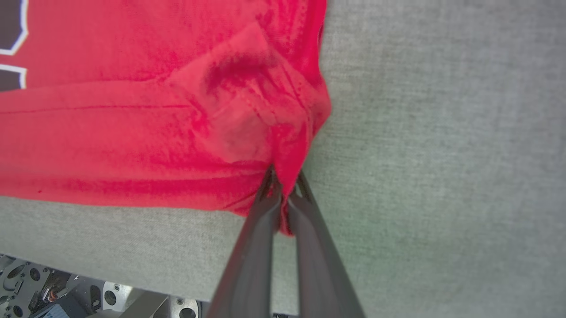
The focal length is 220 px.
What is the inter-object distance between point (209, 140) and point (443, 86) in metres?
0.099

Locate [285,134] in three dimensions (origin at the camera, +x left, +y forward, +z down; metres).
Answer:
(-0.002, 0.092, -0.009)

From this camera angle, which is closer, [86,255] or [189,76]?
[189,76]

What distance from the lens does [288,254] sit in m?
0.106

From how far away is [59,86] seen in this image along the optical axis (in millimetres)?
100

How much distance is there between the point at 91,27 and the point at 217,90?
0.066 meters

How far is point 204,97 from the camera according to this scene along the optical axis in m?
0.092

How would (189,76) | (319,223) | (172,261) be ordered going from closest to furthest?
(319,223)
(189,76)
(172,261)

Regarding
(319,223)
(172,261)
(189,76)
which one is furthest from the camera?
(172,261)

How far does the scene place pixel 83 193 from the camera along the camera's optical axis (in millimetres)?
109

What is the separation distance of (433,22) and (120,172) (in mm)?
152

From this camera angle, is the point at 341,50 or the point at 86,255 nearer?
the point at 341,50

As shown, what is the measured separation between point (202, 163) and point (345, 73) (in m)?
0.074

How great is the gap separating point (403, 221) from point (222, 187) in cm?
8.4

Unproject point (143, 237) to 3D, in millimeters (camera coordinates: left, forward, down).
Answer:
(74, 115, 44)

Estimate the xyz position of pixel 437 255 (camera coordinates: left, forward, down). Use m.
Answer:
(-0.071, 0.095, 0.045)

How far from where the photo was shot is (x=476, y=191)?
0.089 metres

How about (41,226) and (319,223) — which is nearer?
(319,223)

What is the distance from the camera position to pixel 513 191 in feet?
0.287

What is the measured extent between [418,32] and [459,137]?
0.149 feet

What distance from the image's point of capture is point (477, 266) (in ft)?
0.309

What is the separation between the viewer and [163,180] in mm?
104

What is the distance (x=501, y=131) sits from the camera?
85mm
